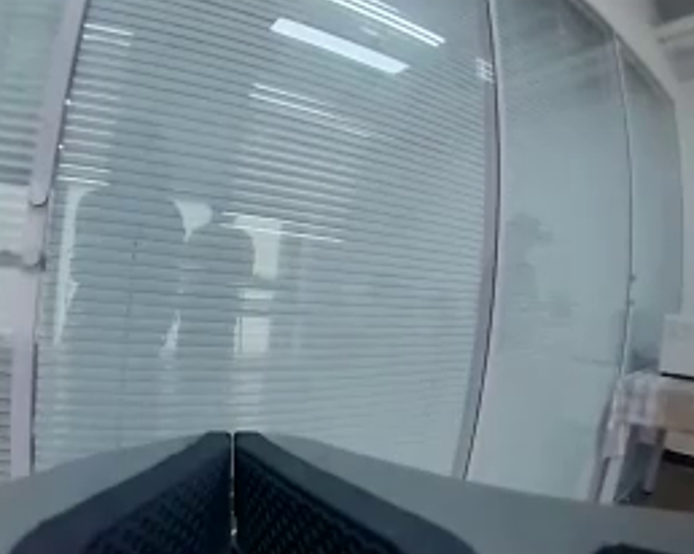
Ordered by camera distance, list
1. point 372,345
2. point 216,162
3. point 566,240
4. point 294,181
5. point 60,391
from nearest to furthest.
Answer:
point 60,391, point 216,162, point 294,181, point 372,345, point 566,240

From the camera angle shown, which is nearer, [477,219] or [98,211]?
[98,211]

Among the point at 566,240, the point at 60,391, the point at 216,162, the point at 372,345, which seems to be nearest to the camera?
the point at 60,391

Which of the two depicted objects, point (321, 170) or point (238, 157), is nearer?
point (238, 157)

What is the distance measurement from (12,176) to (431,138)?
0.899 m

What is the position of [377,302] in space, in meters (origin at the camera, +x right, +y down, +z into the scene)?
(0.067, 0.055, 0.903)

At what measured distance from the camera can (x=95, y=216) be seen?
0.551 metres

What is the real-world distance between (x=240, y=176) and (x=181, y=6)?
0.345 meters

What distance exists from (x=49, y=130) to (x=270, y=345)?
545 millimetres

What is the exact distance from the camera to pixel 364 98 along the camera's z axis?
85.2cm

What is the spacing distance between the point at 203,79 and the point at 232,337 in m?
0.477

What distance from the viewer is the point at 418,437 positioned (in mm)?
1022

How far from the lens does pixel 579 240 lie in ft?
4.723

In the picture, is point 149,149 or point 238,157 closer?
point 149,149

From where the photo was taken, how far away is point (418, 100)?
3.109 ft

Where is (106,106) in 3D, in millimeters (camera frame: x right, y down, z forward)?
(-383, -282, 544)

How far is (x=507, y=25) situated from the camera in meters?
1.172

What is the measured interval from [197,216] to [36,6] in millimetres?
470

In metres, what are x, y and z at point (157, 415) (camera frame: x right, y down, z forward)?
(-0.317, 0.251, 0.640)

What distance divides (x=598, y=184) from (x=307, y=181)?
1322 millimetres

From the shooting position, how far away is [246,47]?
0.684 m

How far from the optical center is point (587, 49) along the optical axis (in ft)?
5.070

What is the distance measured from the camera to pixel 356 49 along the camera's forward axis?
0.836 metres
